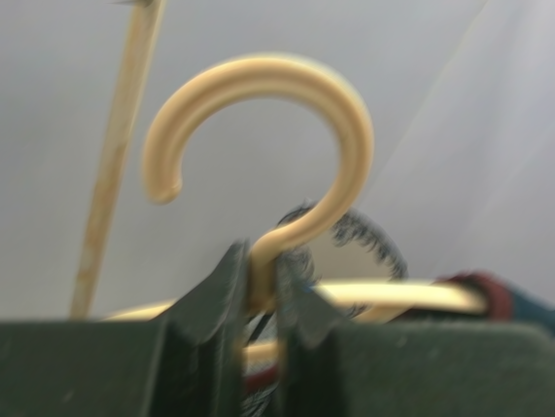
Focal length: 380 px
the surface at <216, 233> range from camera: 733 mm
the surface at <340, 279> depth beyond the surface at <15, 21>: 191 mm
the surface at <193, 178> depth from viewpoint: 623 mm
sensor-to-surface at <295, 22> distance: 559 mm
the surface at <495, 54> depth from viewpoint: 731 mm
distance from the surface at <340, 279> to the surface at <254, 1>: 406 mm
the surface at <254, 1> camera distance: 507 mm
